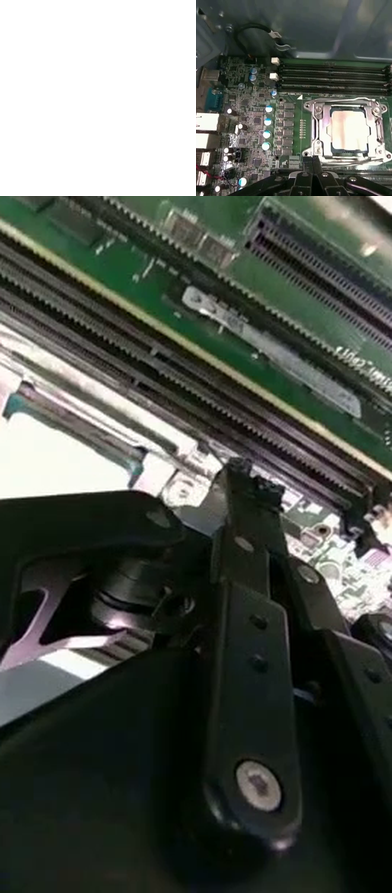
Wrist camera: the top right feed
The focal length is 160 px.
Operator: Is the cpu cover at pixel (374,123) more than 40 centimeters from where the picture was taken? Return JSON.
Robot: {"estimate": false}
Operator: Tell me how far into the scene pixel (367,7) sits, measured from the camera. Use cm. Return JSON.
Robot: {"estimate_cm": 13.2}
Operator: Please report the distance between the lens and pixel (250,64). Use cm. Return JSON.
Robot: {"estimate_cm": 21.1}
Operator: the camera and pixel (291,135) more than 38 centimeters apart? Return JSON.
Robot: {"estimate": false}
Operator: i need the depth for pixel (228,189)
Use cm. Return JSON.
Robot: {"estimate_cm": 17.1}
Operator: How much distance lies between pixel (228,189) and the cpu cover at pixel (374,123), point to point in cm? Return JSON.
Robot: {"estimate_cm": 17.7}
